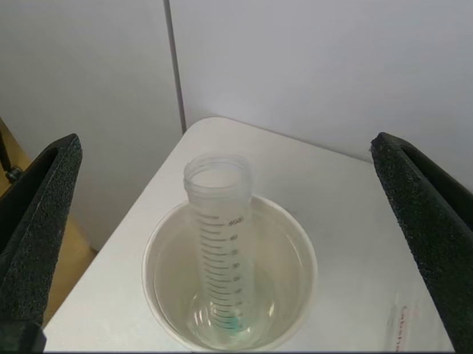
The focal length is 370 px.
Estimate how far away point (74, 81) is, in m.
0.473
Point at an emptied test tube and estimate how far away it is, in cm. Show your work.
Position in the image: (220, 279)
Edge pixels: (197, 253), (254, 251)
Size in pixels = sqrt((254 - 197)^2 + (253 - 251)^2) = 57 px
Actual size ≈ 3.0 cm
Distance from the camera = focal length * actual size / size in pixels = 370 * 3.0 / 57 = 19.5 cm
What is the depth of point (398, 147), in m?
0.107
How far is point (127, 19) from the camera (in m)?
0.333
